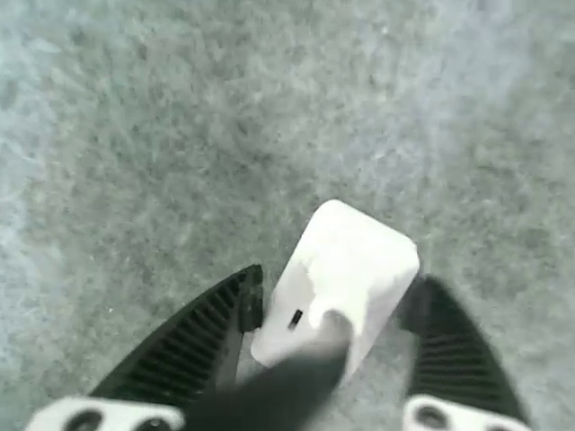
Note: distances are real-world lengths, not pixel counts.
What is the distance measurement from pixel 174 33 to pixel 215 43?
12 millimetres

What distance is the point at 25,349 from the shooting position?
0.15 m

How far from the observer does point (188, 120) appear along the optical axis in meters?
0.13

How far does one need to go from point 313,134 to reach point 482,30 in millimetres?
54

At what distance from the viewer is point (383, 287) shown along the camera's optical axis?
11.4 centimetres

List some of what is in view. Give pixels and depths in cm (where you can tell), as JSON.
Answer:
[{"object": "white plug block", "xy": [345, 265], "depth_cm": 11.5}, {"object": "black cord", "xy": [283, 390]}]

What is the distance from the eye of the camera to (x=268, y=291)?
13.5 centimetres

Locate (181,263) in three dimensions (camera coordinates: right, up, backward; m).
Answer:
(-0.034, -0.018, -0.137)

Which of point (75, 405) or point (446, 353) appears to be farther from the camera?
point (446, 353)

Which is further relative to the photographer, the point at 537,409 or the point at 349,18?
the point at 537,409

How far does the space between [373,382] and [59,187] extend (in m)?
0.12

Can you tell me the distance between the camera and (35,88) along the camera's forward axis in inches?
5.05

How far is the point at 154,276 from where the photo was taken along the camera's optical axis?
0.14 metres

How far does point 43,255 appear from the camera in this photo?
0.465 ft

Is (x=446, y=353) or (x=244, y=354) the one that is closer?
(x=446, y=353)

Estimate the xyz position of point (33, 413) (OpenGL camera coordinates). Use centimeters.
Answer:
(-9.6, -7.8, -15.7)

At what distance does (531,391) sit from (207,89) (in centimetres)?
14.3

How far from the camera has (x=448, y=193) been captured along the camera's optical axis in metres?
0.12
